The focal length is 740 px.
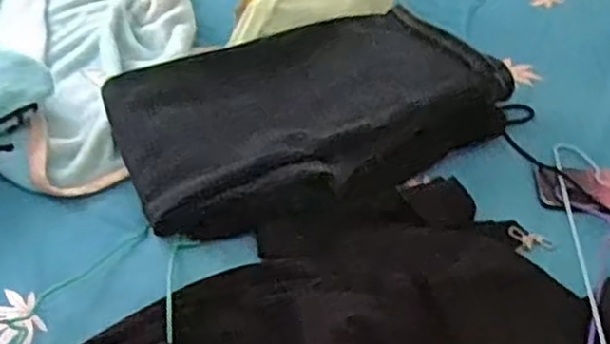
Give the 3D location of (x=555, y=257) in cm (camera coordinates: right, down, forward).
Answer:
(27.7, 9.4, 81.1)

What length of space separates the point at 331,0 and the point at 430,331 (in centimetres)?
55.8

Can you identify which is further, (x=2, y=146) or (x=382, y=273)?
(x=2, y=146)

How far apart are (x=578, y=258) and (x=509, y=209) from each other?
0.369 feet

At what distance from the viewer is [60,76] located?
1063 mm

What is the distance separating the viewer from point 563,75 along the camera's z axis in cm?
116.5

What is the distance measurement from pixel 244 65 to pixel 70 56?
0.276 metres

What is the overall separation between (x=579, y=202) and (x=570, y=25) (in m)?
0.472

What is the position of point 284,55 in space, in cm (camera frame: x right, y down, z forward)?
(-2.8, -16.1, 103.0)

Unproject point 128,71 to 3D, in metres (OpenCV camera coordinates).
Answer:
(-0.245, -0.139, 1.040)

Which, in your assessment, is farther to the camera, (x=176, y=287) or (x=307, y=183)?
(x=307, y=183)

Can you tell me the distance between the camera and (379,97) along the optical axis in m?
0.938

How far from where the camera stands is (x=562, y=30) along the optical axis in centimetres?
122.7

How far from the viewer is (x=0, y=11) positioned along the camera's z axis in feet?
3.908

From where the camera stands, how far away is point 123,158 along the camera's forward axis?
35.94 inches

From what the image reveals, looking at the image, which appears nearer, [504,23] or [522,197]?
[522,197]

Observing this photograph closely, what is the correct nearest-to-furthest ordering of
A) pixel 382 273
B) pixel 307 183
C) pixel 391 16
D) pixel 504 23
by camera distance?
pixel 382 273 → pixel 307 183 → pixel 391 16 → pixel 504 23

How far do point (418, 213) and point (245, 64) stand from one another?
34.1 centimetres

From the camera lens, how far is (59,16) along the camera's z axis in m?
1.196

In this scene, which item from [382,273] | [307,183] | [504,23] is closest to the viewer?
[382,273]

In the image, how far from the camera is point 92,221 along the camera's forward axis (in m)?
0.857

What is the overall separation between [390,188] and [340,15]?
1.042 ft

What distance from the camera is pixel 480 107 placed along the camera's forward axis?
0.943m
